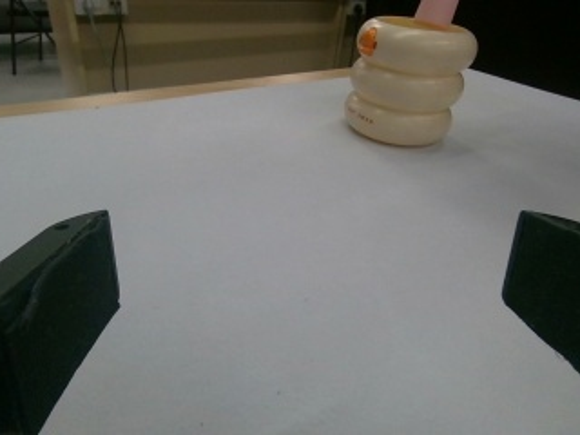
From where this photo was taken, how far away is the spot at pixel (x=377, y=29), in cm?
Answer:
33.6
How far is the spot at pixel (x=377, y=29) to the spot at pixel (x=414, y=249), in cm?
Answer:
20.0
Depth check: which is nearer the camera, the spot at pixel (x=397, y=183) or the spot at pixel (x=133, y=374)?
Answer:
spot at pixel (x=133, y=374)
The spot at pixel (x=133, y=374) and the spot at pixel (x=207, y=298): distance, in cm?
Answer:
5.0
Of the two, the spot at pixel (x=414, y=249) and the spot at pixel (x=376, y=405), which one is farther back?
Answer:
spot at pixel (x=414, y=249)
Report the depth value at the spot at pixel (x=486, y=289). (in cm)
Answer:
22.3
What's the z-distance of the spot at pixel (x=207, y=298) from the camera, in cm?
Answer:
19.4
